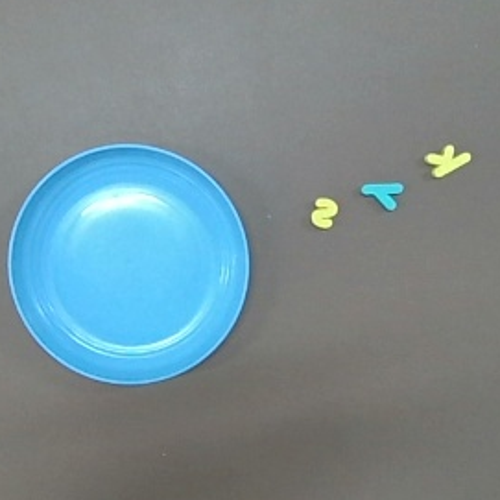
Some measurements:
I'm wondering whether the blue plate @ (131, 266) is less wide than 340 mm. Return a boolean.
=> True
